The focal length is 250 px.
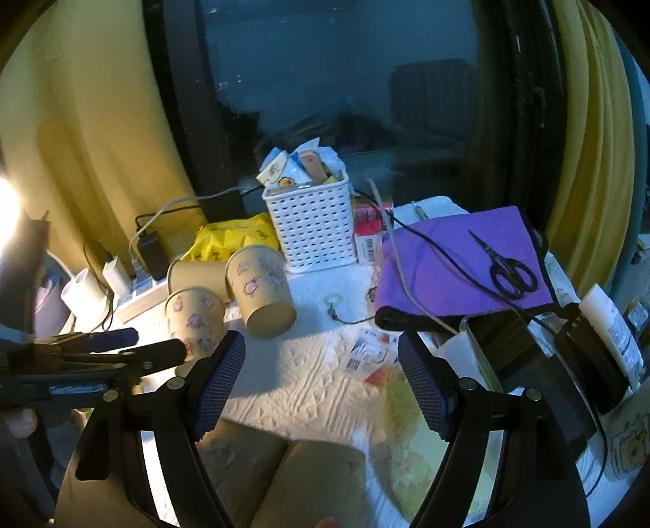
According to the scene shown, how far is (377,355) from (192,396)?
0.181 metres

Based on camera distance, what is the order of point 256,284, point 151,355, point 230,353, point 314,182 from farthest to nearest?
1. point 314,182
2. point 256,284
3. point 151,355
4. point 230,353

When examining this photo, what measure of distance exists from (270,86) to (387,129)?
0.269 metres

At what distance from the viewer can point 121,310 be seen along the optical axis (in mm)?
304

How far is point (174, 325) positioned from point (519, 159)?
3.004ft

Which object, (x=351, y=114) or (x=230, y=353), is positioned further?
(x=351, y=114)

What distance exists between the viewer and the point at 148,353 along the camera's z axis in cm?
12.6

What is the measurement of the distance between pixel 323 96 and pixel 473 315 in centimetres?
42.8

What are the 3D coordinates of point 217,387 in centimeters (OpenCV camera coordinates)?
(-3.9, 4.5, 8.1)

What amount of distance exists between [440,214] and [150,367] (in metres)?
0.463

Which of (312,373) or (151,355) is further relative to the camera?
(312,373)

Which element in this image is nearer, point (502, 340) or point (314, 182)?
point (502, 340)

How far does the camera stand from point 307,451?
11.4 centimetres

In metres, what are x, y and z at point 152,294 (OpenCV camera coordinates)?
(-0.268, 0.044, 0.331)

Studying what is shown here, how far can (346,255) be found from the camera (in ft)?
1.093

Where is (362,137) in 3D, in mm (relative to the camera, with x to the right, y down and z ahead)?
(82, -265, 464)

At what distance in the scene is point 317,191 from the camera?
281 millimetres

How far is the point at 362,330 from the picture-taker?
0.799ft

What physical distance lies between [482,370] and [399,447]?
6.6 centimetres

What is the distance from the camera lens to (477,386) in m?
0.067

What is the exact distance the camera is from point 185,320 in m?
0.209

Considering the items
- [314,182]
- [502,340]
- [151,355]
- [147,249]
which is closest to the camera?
[151,355]

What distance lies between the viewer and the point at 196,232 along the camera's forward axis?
38.4 centimetres
